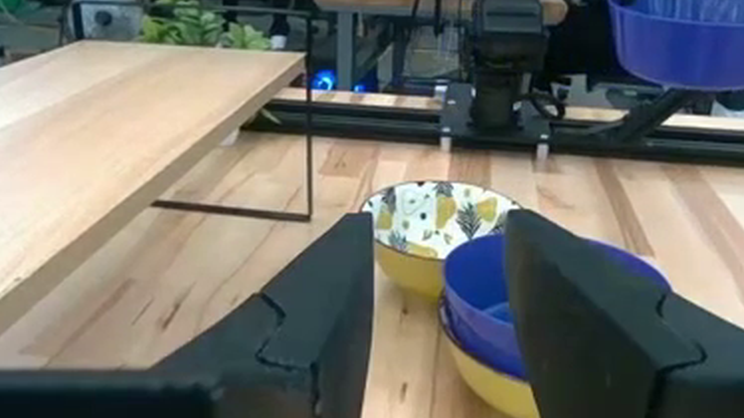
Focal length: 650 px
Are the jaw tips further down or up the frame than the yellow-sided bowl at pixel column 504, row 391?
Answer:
up
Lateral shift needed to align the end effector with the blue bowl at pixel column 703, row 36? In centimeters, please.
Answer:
18.7 centimeters to the right
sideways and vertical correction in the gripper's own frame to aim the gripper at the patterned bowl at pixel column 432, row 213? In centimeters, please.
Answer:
2.5 centimeters to the right and 17.9 centimeters down
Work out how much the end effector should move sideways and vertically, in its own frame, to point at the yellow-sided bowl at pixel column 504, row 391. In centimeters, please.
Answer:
4.6 centimeters to the right and 16.7 centimeters down
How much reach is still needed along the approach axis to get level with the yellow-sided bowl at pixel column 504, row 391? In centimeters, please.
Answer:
15.1 centimeters
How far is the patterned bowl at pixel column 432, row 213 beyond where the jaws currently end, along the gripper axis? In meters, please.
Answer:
0.359 meters
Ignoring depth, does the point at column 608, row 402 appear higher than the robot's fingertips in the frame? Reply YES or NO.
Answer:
NO
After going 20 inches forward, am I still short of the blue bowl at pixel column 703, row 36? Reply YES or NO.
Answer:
NO
